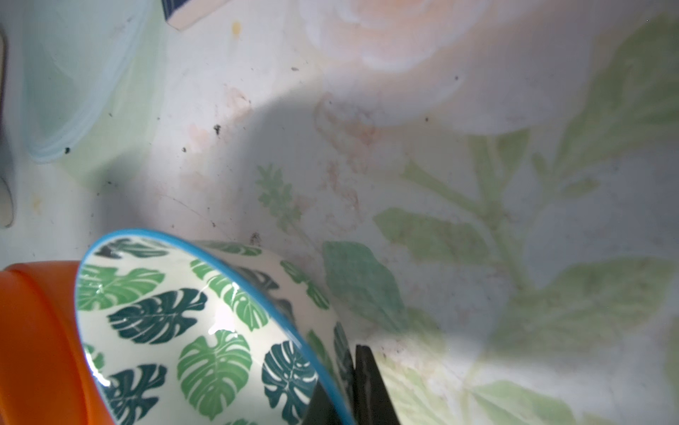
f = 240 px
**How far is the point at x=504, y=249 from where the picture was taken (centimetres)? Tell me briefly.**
The distance from the camera to the point at x=504, y=249 is 9.0 cm.

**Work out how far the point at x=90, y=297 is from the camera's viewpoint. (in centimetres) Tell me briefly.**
The distance between the lens and the point at x=90, y=297 is 10.7 cm.

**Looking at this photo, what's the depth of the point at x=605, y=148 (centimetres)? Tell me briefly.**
Seen from the camera, the point at x=605, y=148 lies at a depth of 7.6 cm.

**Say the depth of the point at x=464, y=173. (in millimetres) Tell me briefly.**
Looking through the camera, the point at x=464, y=173 is about 92 mm away.

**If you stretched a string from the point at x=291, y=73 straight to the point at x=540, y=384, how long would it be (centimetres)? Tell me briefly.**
Taking depth into account, the point at x=291, y=73 and the point at x=540, y=384 are 16.1 cm apart.

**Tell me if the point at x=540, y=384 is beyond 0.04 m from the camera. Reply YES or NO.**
YES

